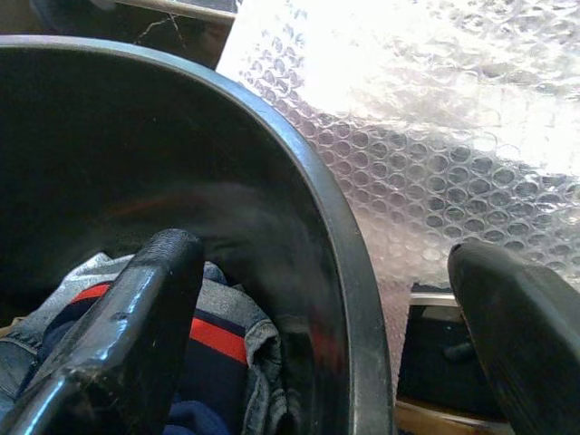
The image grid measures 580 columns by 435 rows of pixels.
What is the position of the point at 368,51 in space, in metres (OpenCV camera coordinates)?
(0.031, -0.068, 0.152)

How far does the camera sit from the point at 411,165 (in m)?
0.16

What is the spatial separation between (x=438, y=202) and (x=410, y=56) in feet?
0.20

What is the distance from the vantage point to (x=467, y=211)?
157mm

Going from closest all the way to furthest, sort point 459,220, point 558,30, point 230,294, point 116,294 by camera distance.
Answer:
point 116,294 → point 558,30 → point 459,220 → point 230,294

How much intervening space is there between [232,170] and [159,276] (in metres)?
0.12

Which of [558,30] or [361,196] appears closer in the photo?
[558,30]

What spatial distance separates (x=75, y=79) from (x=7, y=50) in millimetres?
27

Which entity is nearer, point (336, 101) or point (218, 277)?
point (336, 101)

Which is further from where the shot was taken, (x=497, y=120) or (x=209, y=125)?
(x=209, y=125)

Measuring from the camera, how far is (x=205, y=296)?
0.844 ft

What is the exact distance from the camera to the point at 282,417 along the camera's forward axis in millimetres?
219

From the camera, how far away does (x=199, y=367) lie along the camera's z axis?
22.7cm

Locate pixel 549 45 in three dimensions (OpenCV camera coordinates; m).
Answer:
(0.090, -0.060, 0.129)

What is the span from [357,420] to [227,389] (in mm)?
168

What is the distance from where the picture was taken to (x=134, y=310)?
6.4 cm

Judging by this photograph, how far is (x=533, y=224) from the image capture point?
0.492 ft

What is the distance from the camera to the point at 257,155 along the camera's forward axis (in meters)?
0.16

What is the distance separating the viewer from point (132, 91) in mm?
175

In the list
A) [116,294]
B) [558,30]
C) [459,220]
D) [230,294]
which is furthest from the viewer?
[230,294]

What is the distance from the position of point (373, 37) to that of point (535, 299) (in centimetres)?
11.9

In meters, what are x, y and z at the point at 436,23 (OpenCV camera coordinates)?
(0.053, -0.072, 0.136)

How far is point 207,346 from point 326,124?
16.0 cm
